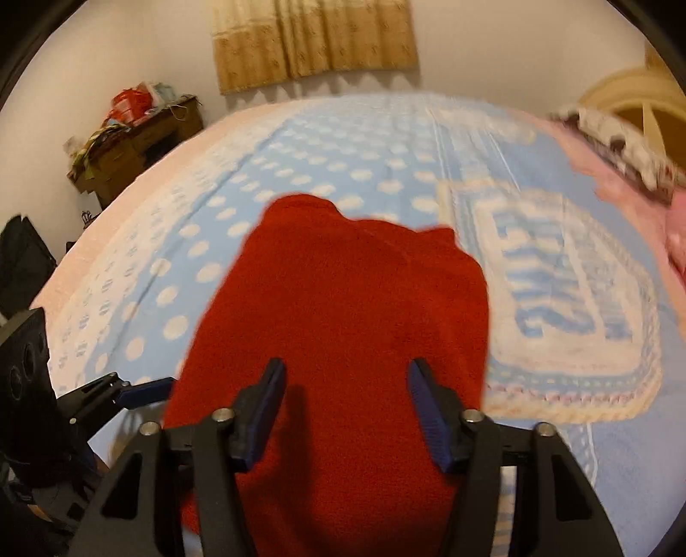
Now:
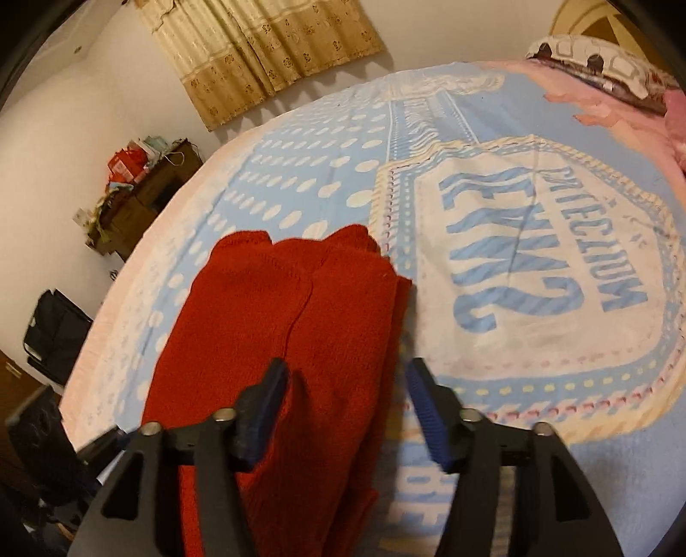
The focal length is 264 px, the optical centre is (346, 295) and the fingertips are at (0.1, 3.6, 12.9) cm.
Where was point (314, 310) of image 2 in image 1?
[423, 294]
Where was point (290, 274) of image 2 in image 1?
[390, 254]
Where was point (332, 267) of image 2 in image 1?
[436, 259]
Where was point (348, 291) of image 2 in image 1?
[460, 285]
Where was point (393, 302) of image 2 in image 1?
[486, 304]
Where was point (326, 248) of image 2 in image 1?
[425, 240]
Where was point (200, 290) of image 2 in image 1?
[267, 245]
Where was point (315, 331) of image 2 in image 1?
[427, 313]
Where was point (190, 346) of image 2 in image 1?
[254, 304]
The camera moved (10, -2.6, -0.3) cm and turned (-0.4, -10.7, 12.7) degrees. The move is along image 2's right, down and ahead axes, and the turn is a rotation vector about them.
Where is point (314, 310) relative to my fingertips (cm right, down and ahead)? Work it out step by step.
Same point in image 1: (423, 294)
Lens distortion: small
Without the rotation = (423, 294) rotated by (0.4, 10.7, -12.7) degrees = (477, 268)
Shift in x = 477 − 314 = 163 px
Pixels from centre = 477 − 346 = 131 px
Depth = (focal length × move right − pixels from centre × move ahead) ÷ shift = (264 × 10 − 131 × (-0.3)) ÷ 163 = (2640 − (-39.3)) ÷ 163 = 2679.3 ÷ 163 = 16.4 cm
Right of the camera = (x − centre x) × depth ÷ focal length = (314 − 346) × 16.4 ÷ 264 = -2.0 cm
Down from the camera = (y − centre y) × depth ÷ focal length = (310 − 295) × 16.4 ÷ 264 = 0.9 cm
Offset = (right, down, depth) − fingertips = (-2.0, 0.9, 16.4) − (0.1, 3.6, 12.9) = (-2.1, -2.7, 3.5) cm
Would the fingertips close on that exact spot? no
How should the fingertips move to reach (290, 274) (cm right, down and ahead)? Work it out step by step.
Same point in image 1: (390, 254)
Lens distortion: small
Without the rotation = (390, 254) rotated by (0.4, 10.7, -12.7) degrees = (432, 235)
Shift in x = 432 − 290 = 142 px
Pixels from centre = 432 − 346 = 86 px
Depth = (focal length × move right − pixels from centre × move ahead) ÷ shift = (264 × 10 − 86 × (-0.3)) ÷ 142 = (2640 − (-25.8)) ÷ 142 = 2665.8 ÷ 142 = 18.8 cm
Right of the camera = (x − centre x) × depth ÷ focal length = (290 − 346) × 18.8 ÷ 264 = -4.0 cm
Down from the camera = (y − centre y) × depth ÷ focal length = (274 − 295) × 18.8 ÷ 264 = -1.5 cm
Offset = (right, down, depth) − fingertips = (-4.0, -1.5, 18.8) − (0.1, 3.6, 12.9) = (-4.1, -5.1, 5.9) cm
Would the fingertips close on that exact spot? no
